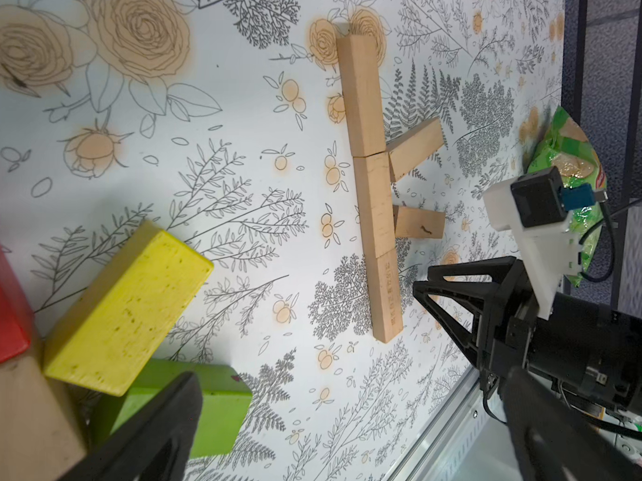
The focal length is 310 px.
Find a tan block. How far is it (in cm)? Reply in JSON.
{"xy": [357, 52], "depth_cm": 20.7}
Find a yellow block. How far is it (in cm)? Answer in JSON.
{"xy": [106, 338], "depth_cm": 11.9}
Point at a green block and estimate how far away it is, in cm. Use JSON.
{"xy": [223, 388], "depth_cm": 15.8}
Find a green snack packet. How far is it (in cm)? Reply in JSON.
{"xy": [564, 150], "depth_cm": 43.7}
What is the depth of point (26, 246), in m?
0.12
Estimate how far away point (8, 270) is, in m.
0.11
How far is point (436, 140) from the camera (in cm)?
28.2
